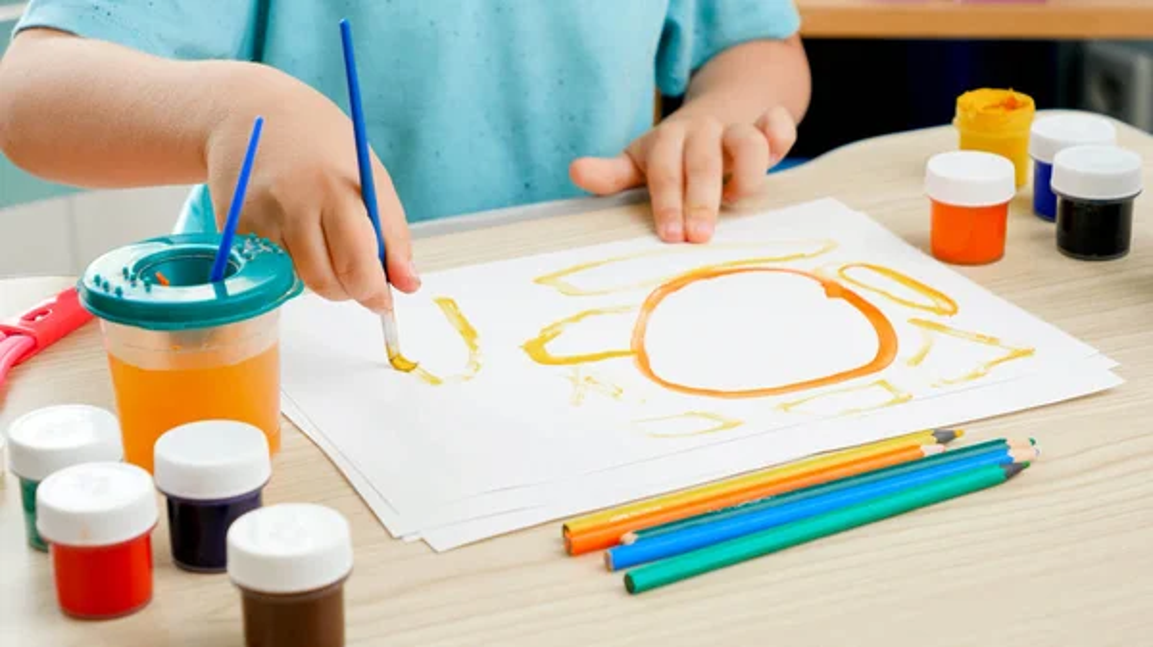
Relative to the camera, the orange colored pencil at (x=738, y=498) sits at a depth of 80.4 centimetres.
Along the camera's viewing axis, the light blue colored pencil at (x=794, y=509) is 79.4 centimetres out.
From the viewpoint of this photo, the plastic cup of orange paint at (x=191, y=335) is 79.1 centimetres away.
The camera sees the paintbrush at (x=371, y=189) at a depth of 88.2 centimetres.
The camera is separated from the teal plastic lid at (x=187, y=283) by 82.4 centimetres.
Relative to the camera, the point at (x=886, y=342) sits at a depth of 93.0 centimetres.
